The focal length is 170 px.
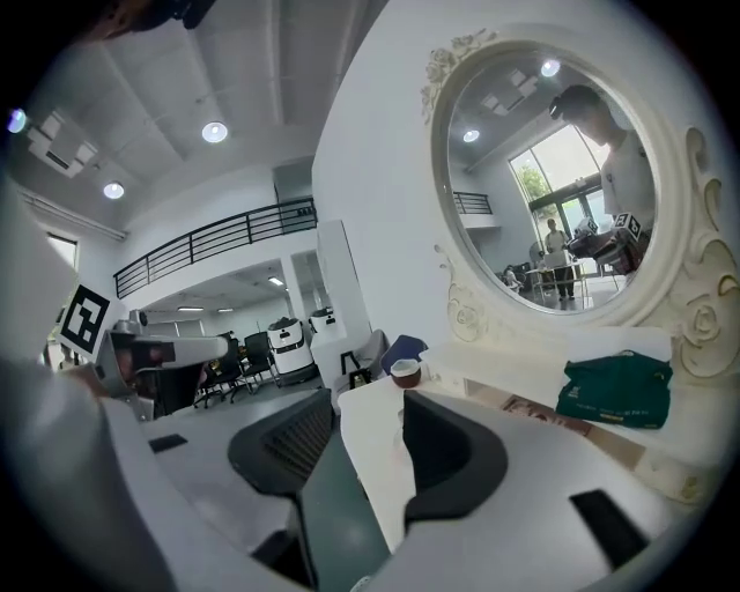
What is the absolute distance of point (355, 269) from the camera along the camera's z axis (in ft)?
5.25

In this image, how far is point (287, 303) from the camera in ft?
16.05

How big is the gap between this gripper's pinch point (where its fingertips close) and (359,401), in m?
0.49

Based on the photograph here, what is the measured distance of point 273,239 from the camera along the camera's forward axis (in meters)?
3.06

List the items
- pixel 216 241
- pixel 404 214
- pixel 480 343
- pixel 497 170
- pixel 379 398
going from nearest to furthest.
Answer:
pixel 497 170 < pixel 480 343 < pixel 379 398 < pixel 404 214 < pixel 216 241

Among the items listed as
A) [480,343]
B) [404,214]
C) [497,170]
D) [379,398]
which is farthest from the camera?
[404,214]

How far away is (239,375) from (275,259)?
2.16 m

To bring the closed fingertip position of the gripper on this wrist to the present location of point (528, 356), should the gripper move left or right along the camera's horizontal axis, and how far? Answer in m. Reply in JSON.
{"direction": "right", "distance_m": 0.353}

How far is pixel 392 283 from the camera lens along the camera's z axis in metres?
0.92

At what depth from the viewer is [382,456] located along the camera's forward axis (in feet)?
0.97

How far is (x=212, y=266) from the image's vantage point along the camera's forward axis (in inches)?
109.25

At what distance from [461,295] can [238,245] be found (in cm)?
397.4

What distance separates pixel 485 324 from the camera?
1.326ft

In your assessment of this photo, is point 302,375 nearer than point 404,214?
No

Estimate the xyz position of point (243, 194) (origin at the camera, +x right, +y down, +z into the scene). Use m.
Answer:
(-2.906, -2.427, 3.096)

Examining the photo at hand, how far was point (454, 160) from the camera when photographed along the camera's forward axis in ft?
1.18

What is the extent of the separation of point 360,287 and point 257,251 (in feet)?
8.75

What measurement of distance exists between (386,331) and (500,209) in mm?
1024

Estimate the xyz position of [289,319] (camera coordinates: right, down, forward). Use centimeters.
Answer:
(-127.3, 29.0, 258.2)

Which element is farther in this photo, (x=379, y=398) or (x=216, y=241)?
(x=216, y=241)

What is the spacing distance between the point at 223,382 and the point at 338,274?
2701 mm

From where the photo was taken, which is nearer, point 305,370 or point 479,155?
point 479,155

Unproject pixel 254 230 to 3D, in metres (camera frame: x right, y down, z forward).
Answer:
(-2.399, -1.461, 3.085)

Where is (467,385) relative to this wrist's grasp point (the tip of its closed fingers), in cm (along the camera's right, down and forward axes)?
(24.5, 15.5, 26.8)

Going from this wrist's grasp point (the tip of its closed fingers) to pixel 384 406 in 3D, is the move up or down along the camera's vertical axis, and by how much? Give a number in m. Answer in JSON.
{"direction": "down", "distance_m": 0.248}

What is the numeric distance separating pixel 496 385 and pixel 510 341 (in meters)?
0.13

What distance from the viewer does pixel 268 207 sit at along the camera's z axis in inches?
124.06
